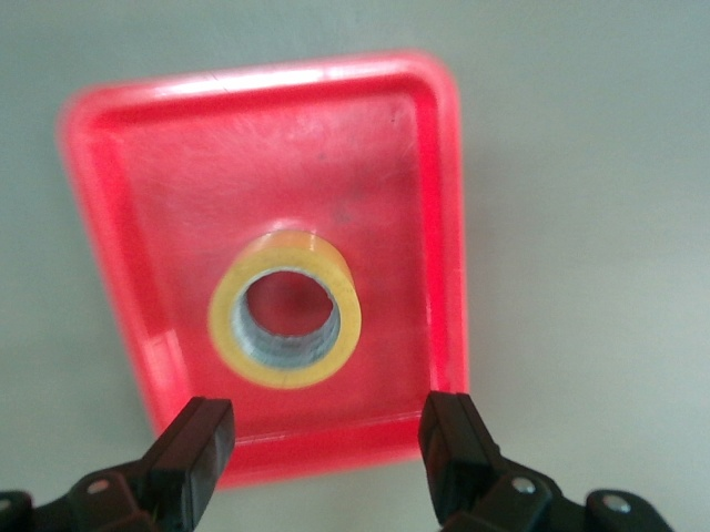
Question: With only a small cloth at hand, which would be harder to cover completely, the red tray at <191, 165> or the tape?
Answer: the red tray

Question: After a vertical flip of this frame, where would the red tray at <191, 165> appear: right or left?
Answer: left

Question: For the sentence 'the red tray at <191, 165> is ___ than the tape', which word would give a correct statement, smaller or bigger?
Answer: bigger

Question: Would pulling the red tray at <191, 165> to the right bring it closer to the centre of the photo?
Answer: yes

